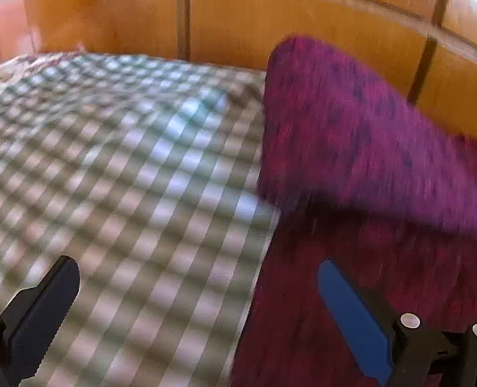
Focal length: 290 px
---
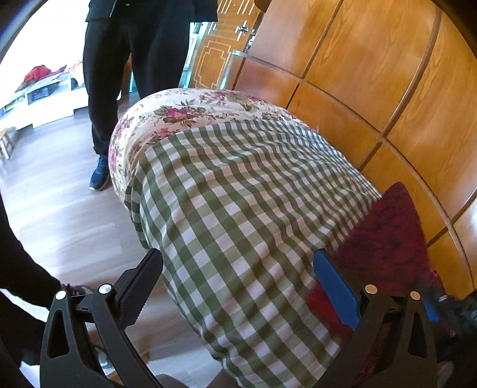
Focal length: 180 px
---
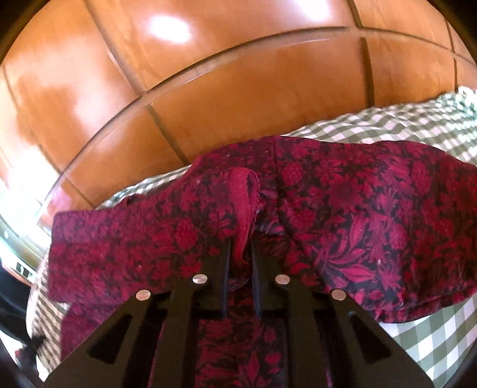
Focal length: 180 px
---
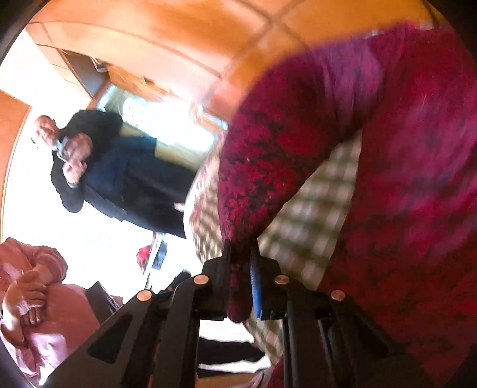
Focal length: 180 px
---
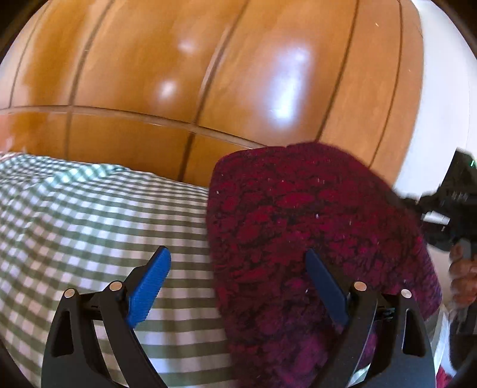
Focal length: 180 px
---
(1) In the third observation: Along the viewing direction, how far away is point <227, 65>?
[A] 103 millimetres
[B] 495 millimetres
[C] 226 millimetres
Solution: C
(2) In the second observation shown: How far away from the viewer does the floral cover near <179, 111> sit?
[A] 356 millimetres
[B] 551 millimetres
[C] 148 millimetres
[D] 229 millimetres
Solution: A
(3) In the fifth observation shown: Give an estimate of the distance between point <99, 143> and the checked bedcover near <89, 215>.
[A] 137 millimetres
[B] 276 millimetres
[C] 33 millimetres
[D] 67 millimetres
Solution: B
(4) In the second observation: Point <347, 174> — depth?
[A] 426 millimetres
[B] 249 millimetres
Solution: A
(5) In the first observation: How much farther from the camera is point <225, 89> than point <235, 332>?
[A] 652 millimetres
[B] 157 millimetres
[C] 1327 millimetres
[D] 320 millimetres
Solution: B
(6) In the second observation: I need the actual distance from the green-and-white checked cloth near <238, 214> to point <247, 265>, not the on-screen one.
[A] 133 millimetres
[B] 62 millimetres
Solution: B
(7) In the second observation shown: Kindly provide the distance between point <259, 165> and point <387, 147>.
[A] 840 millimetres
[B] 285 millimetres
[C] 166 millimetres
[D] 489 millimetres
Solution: D
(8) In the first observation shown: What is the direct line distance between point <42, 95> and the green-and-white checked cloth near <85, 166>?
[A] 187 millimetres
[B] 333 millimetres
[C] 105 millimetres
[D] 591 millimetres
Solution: A
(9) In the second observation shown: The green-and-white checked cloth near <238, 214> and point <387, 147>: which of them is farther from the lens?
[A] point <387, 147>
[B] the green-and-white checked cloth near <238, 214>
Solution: A
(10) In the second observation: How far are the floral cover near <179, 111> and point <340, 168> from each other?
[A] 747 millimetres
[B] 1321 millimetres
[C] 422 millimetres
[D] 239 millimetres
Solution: C
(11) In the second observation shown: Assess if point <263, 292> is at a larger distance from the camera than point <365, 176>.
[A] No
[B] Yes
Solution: A
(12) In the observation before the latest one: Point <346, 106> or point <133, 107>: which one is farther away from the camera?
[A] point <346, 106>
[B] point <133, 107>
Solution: B
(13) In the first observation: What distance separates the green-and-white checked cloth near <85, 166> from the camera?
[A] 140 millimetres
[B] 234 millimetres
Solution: B
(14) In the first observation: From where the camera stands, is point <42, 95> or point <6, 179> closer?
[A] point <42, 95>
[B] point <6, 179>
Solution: B
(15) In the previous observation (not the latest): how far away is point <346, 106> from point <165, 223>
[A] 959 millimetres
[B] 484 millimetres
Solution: A
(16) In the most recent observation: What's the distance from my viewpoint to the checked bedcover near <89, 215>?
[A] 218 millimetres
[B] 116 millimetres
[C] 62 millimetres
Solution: A
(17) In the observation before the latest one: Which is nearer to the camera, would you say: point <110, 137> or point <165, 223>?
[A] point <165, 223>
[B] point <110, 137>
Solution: B
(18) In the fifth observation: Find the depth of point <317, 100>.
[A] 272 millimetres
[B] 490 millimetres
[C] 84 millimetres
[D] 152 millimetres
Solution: B
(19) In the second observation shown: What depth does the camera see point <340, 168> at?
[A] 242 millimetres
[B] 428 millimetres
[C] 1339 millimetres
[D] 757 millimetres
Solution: B
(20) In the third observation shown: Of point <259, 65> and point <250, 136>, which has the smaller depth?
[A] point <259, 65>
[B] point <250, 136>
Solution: A
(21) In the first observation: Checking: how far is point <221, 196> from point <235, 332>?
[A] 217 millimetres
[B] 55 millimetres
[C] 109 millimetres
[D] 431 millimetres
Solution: C
